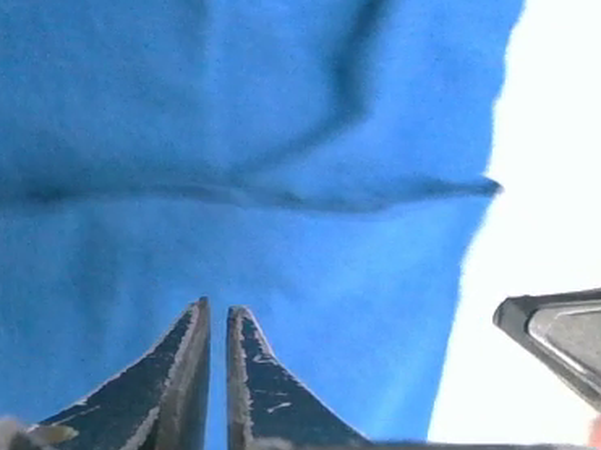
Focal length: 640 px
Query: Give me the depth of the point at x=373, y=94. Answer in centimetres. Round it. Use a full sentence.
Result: The range from the camera to the point at x=373, y=94 is 23 centimetres.
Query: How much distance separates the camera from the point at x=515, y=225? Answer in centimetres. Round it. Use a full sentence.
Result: The distance from the camera to the point at x=515, y=225 is 33 centimetres.
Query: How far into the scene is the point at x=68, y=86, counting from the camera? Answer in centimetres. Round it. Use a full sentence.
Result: The point at x=68, y=86 appears at a camera distance of 16 centimetres.
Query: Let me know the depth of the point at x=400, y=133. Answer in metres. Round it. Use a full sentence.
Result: Relative to the camera, the point at x=400, y=133 sits at a depth of 0.25 metres.
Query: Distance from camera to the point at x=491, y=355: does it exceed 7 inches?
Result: yes
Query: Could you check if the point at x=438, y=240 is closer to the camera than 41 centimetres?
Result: yes
